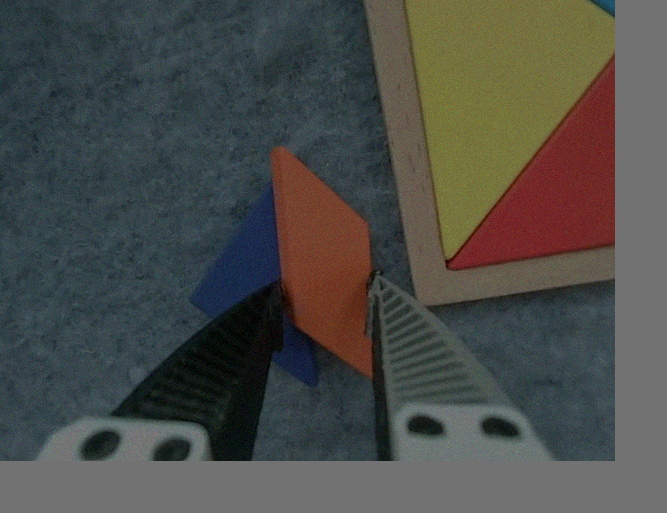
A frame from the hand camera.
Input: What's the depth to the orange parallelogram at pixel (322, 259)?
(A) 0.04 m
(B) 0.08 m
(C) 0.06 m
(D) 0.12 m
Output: D
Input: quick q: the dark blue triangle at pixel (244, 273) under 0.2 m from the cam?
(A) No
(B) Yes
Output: B
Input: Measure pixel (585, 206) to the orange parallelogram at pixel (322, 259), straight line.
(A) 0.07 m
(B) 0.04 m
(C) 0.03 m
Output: A
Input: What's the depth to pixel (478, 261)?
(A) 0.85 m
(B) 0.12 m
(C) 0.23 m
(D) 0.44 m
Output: B
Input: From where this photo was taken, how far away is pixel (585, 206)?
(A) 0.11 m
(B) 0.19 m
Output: A
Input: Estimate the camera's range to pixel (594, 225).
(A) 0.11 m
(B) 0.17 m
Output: A
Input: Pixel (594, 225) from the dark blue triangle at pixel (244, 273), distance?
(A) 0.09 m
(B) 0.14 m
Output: A
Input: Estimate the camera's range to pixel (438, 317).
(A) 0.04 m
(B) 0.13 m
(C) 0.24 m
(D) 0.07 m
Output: B
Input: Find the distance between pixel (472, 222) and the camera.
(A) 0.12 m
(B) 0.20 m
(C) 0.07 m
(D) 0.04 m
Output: A
